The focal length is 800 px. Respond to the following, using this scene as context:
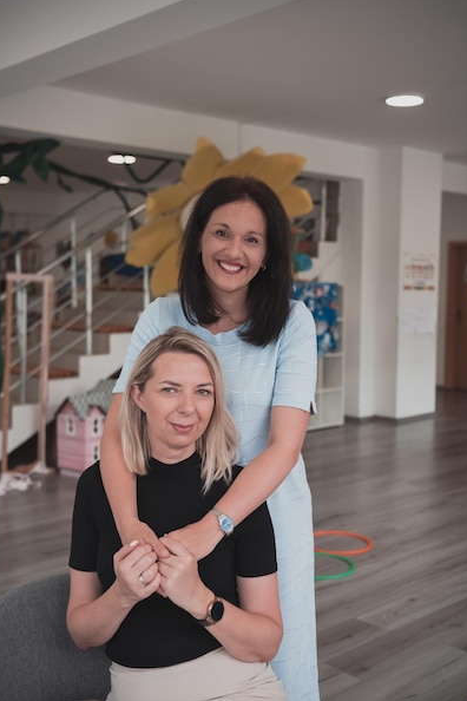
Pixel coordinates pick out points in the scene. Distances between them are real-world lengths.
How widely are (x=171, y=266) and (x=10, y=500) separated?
1.72 metres

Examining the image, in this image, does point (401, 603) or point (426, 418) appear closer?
point (401, 603)

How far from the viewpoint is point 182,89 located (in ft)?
17.0

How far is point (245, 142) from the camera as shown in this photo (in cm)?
633

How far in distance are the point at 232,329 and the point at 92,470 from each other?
1.31ft

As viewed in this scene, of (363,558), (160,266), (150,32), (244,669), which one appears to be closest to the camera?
(244,669)

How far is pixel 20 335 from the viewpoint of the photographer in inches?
233

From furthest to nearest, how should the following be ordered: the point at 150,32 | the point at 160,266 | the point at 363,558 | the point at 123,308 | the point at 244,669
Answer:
the point at 123,308 → the point at 160,266 → the point at 363,558 → the point at 150,32 → the point at 244,669

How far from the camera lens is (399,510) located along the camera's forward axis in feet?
15.3

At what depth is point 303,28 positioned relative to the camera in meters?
3.92

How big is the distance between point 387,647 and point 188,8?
233 cm

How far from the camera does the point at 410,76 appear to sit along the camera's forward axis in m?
4.79

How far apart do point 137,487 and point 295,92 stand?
4.30 metres

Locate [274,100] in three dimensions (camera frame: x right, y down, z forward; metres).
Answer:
(0.28, -1.73, 5.53)

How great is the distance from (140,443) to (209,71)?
373cm

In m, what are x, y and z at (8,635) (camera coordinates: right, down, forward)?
(-0.45, 0.57, 1.60)

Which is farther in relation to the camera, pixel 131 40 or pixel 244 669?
pixel 131 40

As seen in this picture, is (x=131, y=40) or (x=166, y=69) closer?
(x=131, y=40)

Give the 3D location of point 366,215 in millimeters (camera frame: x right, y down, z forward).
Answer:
(1245, -1267, 7466)

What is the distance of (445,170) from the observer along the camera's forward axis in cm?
818

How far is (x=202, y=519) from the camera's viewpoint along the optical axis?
136cm

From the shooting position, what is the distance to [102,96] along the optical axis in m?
5.38

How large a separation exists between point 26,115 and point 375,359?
4083 millimetres
